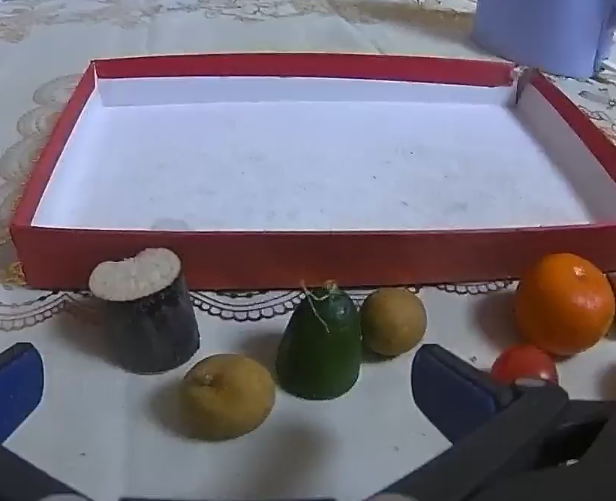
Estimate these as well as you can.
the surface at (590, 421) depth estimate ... 86 millimeters
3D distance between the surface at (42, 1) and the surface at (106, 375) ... 570 millimeters
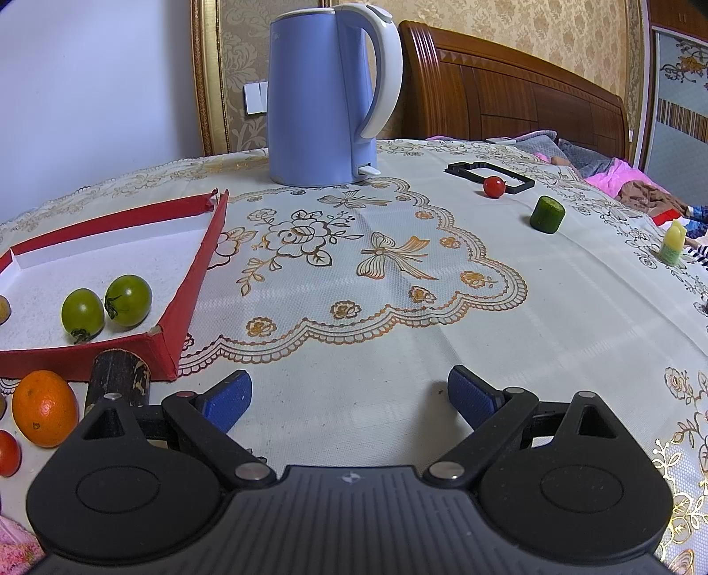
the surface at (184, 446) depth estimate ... 70 millimeters
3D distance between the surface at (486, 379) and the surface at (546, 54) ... 1659 millimeters
